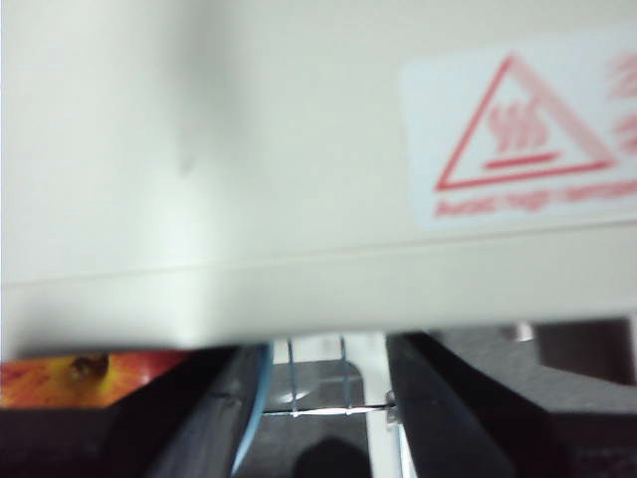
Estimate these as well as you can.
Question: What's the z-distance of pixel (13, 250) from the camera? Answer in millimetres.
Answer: Estimated at 75 mm.

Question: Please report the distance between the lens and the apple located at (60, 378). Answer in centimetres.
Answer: The apple located at (60, 378) sits about 13.3 cm away.

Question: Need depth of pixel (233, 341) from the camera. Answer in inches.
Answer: Somewhere near 2.7 in.

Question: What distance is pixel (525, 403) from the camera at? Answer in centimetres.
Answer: Its depth is about 8.2 cm.

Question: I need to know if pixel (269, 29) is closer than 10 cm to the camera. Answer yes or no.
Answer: Yes

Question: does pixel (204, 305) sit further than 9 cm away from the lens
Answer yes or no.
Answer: No

